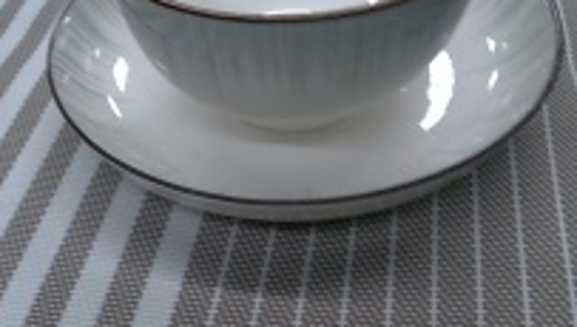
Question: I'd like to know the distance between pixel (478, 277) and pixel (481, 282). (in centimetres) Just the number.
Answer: 0.2

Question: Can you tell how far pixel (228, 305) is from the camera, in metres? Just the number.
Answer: 0.184

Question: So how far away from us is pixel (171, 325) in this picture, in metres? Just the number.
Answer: 0.180

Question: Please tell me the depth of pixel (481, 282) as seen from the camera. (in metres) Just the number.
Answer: 0.188

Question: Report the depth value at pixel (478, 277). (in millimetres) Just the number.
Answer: 190

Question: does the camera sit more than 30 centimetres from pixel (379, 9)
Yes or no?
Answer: no

